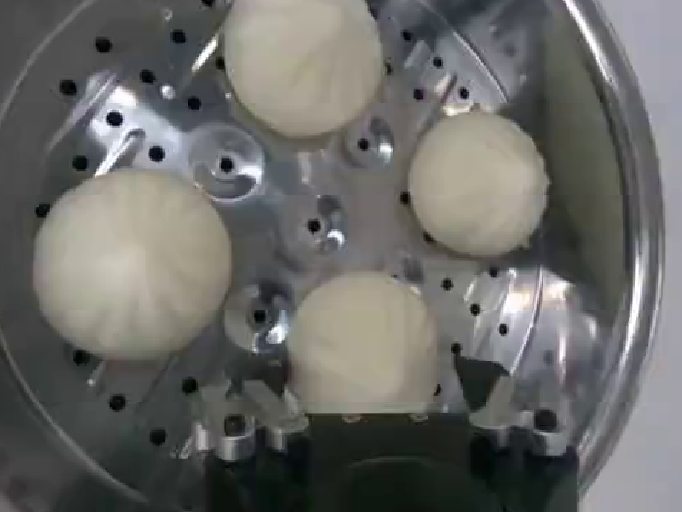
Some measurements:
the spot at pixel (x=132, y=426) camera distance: 7.8 inches
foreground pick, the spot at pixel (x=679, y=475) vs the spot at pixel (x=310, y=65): The spot at pixel (x=310, y=65)
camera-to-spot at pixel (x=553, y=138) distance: 9.0 inches
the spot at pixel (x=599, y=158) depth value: 8.5 inches
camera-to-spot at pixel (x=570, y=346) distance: 9.3 inches
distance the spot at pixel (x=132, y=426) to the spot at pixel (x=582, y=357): 8.2 inches
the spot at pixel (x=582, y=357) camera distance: 8.8 inches
